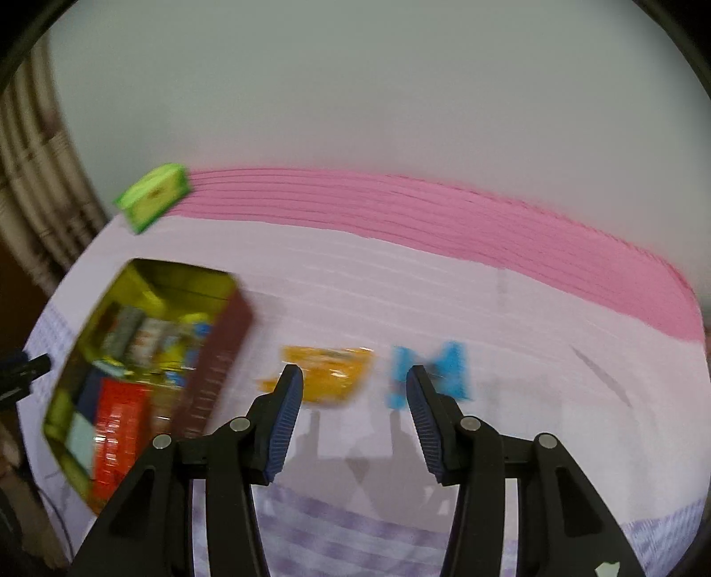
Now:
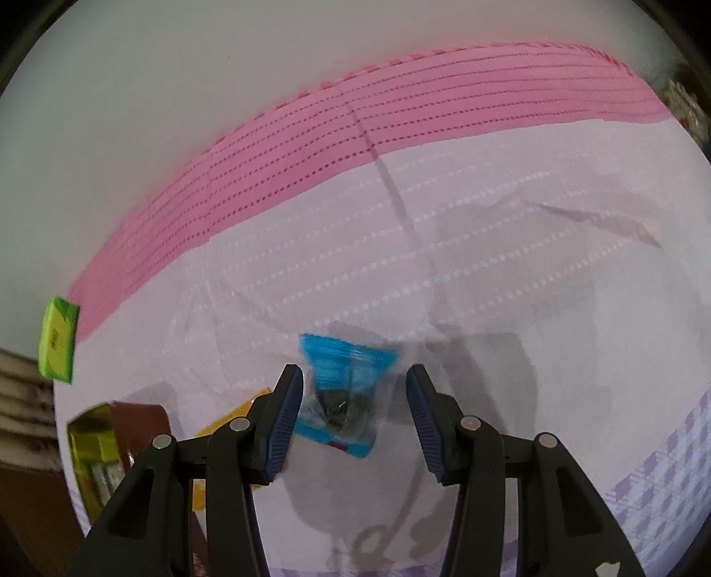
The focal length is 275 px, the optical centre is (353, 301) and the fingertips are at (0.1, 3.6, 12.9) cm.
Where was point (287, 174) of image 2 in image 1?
[441, 238]
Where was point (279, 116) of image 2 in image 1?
[454, 196]
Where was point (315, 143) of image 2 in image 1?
[467, 231]
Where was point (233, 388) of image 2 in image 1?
[343, 334]
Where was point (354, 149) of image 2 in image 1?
[489, 252]
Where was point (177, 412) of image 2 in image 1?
[270, 319]
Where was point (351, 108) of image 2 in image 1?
[498, 223]
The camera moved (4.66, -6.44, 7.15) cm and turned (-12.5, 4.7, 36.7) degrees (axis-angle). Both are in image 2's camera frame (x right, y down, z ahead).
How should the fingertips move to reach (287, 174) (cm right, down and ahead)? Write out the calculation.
Match in image 1: (441, 238)
Lens distortion: too large to triangulate
Estimated depth ≈ 18.7 cm
Right of the camera ≈ -4.9 cm
Down from the camera ≈ -9.5 cm
Offset = (right, down, depth) - fingertips = (-4.9, -9.5, 18.7) - (0.1, 3.6, 12.9) = (-5.0, -13.1, 5.8) cm
Between the fingers? no
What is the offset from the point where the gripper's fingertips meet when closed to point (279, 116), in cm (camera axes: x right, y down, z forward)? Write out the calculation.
Match in image 1: (454, 196)
Lens distortion: too large to triangulate
Estimated depth ≈ 21.3 cm
Right of the camera ≈ -7.1 cm
Down from the camera ≈ -17.7 cm
Offset = (right, down, depth) - fingertips = (-7.1, -17.7, 21.3) - (0.1, 3.6, 12.9) = (-7.2, -21.3, 8.4) cm
Between the fingers? no
